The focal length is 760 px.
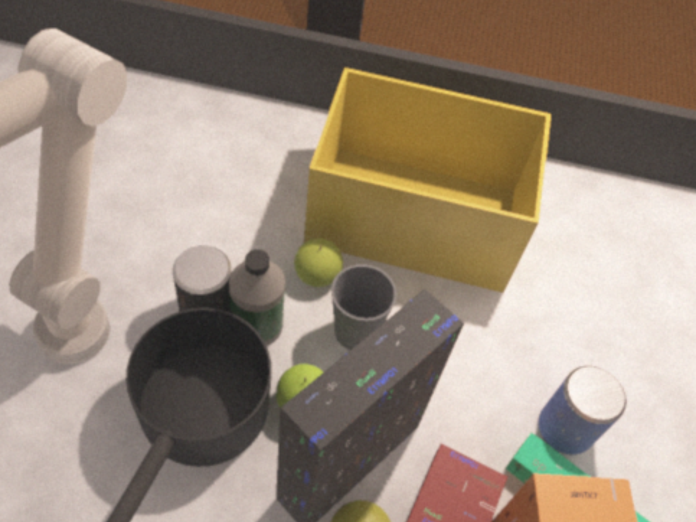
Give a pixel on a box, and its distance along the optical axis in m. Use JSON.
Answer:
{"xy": [362, 408], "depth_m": 0.691}

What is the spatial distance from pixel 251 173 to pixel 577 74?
70.75 inches

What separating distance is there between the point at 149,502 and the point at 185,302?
0.243m

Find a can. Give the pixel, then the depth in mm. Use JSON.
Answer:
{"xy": [582, 410], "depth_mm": 890}

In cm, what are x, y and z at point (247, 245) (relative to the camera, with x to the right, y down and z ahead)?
(-14.8, -2.2, 110.7)

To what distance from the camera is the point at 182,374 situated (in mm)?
981

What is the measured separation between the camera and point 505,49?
266.8cm

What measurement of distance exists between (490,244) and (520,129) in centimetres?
19.7

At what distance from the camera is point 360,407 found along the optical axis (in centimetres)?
69.1

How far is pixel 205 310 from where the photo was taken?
934mm

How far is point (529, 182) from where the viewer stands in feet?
3.539

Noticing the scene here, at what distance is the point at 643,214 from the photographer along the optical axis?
121.2 centimetres

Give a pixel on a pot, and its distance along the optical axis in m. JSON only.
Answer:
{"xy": [192, 398], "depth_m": 0.963}

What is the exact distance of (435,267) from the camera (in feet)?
3.579

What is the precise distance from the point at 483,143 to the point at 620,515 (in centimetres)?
58.1

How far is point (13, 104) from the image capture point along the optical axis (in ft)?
2.328

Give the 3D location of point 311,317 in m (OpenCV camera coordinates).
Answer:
(-0.050, 0.079, 1.050)
